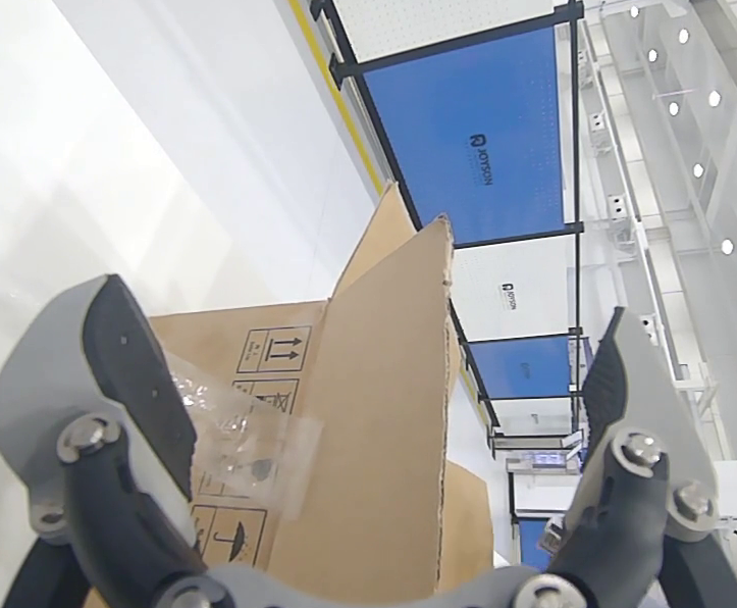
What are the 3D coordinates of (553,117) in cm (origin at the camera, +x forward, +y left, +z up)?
(248.5, -96.4, 97.3)

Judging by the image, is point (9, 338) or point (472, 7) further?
point (472, 7)

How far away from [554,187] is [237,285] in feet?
9.058

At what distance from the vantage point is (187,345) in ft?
1.116

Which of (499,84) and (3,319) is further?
(499,84)

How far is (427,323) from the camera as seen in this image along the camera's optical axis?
0.777ft

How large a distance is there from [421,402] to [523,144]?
8.970 feet

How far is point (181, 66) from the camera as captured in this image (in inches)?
52.46

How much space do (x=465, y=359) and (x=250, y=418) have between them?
479.7cm

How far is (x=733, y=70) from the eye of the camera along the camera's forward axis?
796.5cm

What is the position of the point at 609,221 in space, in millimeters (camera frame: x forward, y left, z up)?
(8101, -4072, 1391)

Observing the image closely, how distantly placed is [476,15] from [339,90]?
0.734 metres

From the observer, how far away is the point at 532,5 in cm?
202.2

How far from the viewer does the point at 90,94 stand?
0.350 meters

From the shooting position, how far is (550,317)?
13.419 feet

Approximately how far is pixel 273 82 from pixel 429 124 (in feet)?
3.454

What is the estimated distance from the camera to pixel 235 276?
51.0cm

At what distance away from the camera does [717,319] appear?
8.163m

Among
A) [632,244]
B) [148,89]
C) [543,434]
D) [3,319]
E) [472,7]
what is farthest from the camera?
[632,244]

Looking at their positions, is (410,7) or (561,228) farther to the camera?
(561,228)

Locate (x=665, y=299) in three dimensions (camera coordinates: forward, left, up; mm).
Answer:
(8492, -5270, 79)

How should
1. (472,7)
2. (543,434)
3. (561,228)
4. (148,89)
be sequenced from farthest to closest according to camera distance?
1. (543,434)
2. (561,228)
3. (472,7)
4. (148,89)

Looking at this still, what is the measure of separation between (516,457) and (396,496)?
761.7cm
